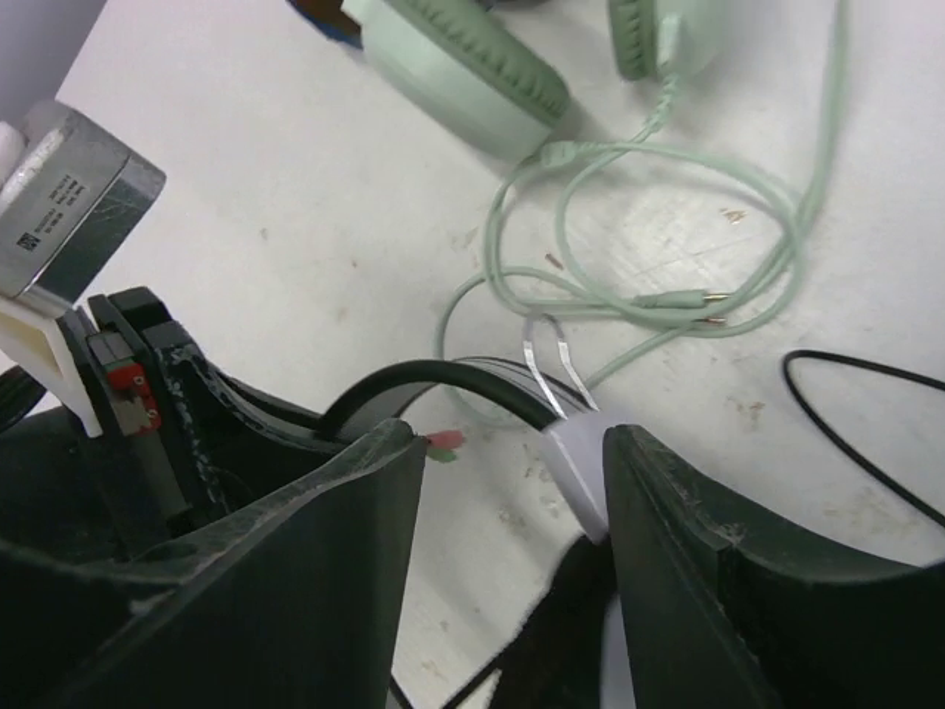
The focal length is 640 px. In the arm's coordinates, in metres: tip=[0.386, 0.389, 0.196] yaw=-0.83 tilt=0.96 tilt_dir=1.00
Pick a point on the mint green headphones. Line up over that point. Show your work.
Mint green headphones: pixel (446, 55)
Going straight down, the gripper lands at: (550, 423)
Offset right in the image ≈ -0.062 m
Offset up in the image ≈ 0.143 m
Image right, in the arm's axes = (cos(yaw), sin(yaw)) = (cos(-0.83), sin(-0.83)) = (0.675, -0.738)
Image up, in the arm's axes = (-sin(yaw), cos(yaw)) = (0.738, 0.675)
Move = offset right × image right + offset up × image up = -0.062 × (0.675, -0.738) + 0.143 × (0.738, 0.675) = (0.064, 0.142) m
Target = tip + move = (0.386, 0.389) + (0.064, 0.142) = (0.450, 0.531) m
Length of the move = √(0.064² + 0.142²) = 0.156 m
Lined up already (within 0.02 m)? 0.156 ≥ 0.02, so no
